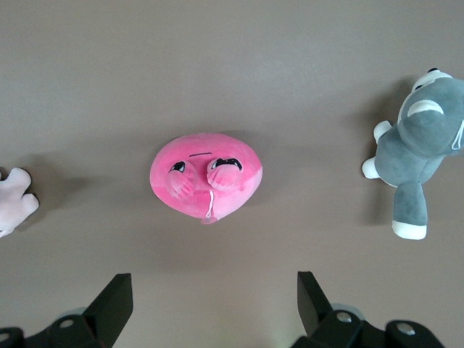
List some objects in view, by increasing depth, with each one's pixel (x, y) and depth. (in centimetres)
1. gray plush toy: [429, 128], 38.8 cm
2. pink plush toy: [206, 177], 40.0 cm
3. white plush toy: [15, 206], 53.0 cm

